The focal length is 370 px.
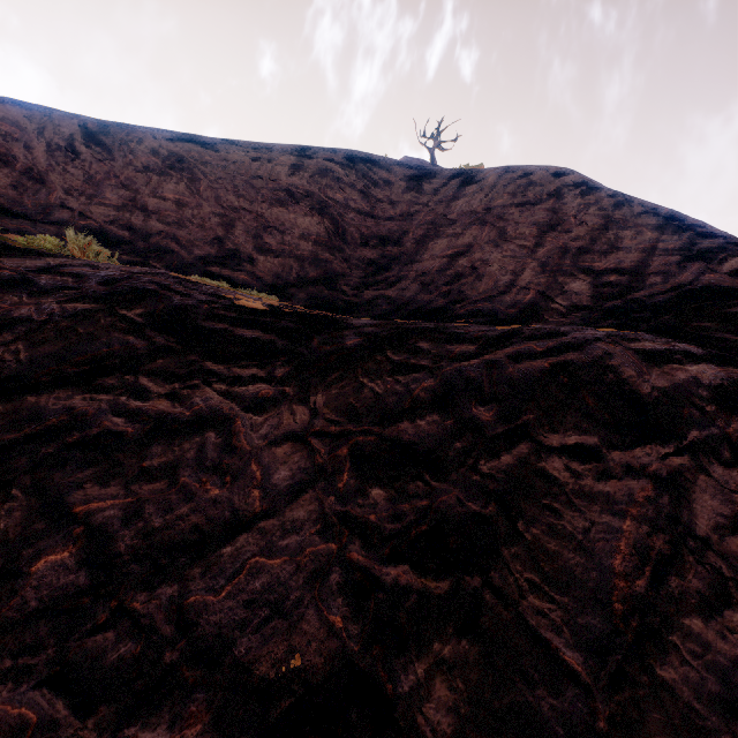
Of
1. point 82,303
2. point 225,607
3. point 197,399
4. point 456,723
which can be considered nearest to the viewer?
point 456,723

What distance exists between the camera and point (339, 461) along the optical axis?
2695 mm

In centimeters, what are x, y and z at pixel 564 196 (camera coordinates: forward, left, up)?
(805, -427, 376)

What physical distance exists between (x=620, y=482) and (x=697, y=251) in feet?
18.9

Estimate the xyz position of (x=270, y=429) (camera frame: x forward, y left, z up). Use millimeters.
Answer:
(2910, 778, -477)

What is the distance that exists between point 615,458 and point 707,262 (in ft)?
17.1

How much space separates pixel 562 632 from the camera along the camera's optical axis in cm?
190

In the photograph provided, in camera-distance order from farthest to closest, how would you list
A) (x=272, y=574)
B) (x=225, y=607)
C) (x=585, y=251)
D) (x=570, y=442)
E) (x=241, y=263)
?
(x=241, y=263) > (x=585, y=251) > (x=570, y=442) > (x=272, y=574) > (x=225, y=607)

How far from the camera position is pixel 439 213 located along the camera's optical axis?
30.4ft

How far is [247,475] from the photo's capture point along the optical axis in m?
2.54

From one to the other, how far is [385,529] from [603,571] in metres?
1.27

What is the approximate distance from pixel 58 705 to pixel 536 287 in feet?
22.6

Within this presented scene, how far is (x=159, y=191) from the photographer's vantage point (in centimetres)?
812

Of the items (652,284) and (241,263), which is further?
(241,263)

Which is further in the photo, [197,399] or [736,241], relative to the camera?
[736,241]

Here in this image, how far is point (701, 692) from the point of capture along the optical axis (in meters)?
1.69

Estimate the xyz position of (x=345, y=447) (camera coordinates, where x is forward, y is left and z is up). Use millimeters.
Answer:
(2809, 180, -601)

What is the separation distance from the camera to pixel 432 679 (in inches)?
67.9

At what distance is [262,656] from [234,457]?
127 centimetres

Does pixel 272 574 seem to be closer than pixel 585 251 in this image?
Yes

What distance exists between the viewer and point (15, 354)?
123 inches

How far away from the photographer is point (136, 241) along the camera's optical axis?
7.05 m

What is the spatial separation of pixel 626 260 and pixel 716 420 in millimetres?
4740
